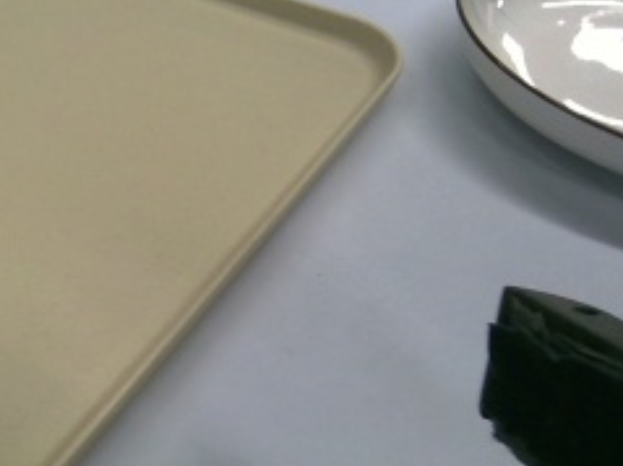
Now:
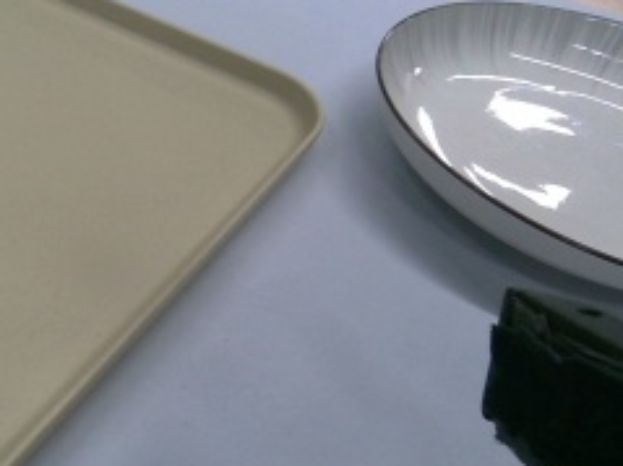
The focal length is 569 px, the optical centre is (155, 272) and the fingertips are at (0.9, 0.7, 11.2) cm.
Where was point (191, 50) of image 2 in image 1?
[262, 6]
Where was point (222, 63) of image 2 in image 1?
[295, 15]
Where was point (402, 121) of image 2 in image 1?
[489, 53]
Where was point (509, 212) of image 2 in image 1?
[612, 133]
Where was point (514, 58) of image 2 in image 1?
out of view
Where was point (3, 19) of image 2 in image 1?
out of view
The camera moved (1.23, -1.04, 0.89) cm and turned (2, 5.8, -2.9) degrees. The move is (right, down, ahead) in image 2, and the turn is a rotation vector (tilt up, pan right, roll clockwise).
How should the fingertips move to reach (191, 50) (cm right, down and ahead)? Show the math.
Match in image 1: (262, 6)
Lens distortion: small
With the camera's turn undone = (262, 6) rotated by (-2, -5.8, 2.9) degrees = (214, 38)
Shift in x = 214 - 191 = 23 px
Pixels from centre = 214 - 155 = 59 px
Depth = (focal length * move right - pixels from centre * move ahead) / shift = (569 * 1.23 - 59 * 0.89) / 23 = (699.87 - 52.51) / 23 = 647.36 / 23 = 28.1 cm
Right of the camera = (x - centre x) * depth / focal length = (191 - 155) * 28.1 / 569 = 1.8 cm
Down from the camera = (y - centre y) * depth / focal length = (50 - 272) * 28.1 / 569 = -11.0 cm
From the fingertips = (right, down, depth) - fingertips = (1.8, -11.0, 28.1) - (0.9, 0.7, 11.2) = (0.9, -11.7, 16.9) cm
Is that point where the fingertips would close? no
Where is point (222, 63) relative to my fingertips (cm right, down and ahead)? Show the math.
Match in image 1: (295, 15)
Lens distortion: small
With the camera's turn undone = (295, 15) rotated by (-2, -5.8, 2.9) degrees = (245, 49)
Shift in x = 245 - 222 = 23 px
Pixels from centre = 245 - 155 = 90 px
Depth = (focal length * move right - pixels from centre * move ahead) / shift = (569 * 1.23 - 90 * 0.89) / 23 = (699.87 - 80.1) / 23 = 619.77 / 23 = 26.9 cm
Right of the camera = (x - centre x) * depth / focal length = (222 - 155) * 26.9 / 569 = 3.2 cm
Down from the camera = (y - centre y) * depth / focal length = (63 - 272) * 26.9 / 569 = -9.9 cm
From the fingertips = (right, down, depth) - fingertips = (3.2, -9.9, 26.9) - (0.9, 0.7, 11.2) = (2.3, -10.6, 15.7) cm
Is that point where the fingertips would close? no
